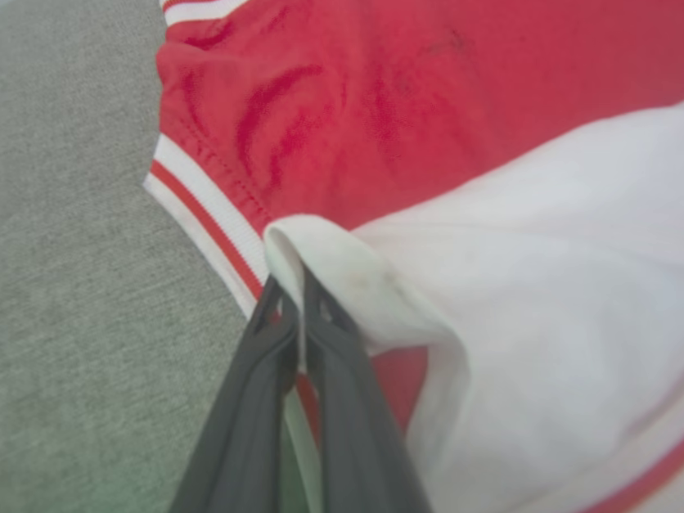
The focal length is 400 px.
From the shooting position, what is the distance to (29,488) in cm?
8.6

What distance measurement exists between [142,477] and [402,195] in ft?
0.305

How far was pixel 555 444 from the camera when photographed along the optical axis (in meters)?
0.089

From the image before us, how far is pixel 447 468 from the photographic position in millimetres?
89

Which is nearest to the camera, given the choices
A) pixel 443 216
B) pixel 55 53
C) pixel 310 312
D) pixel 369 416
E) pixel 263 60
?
pixel 369 416

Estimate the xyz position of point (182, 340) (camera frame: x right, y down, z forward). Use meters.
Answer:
(-0.039, 0.021, 0.098)

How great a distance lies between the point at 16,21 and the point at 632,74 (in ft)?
0.857

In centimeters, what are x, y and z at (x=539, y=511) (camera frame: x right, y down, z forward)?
(4.2, 5.4, 8.7)

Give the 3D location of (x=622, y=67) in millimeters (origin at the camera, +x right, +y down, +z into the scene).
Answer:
(90, -61, 127)

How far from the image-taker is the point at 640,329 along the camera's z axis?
95mm

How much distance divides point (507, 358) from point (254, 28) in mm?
137

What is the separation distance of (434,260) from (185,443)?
0.073 meters

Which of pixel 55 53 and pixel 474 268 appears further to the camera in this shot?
pixel 55 53

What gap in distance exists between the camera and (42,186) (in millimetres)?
122

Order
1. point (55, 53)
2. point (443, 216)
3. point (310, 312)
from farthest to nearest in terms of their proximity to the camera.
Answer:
1. point (55, 53)
2. point (443, 216)
3. point (310, 312)

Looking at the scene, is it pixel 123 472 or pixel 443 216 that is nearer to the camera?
pixel 123 472

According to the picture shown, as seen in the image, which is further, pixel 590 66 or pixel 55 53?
pixel 55 53

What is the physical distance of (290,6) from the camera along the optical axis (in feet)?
0.475

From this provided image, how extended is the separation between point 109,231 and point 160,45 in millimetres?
77

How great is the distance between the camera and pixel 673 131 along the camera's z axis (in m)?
0.113

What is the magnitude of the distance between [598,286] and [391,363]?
5.3cm

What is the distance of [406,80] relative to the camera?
12.8 cm

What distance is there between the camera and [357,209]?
0.362 feet
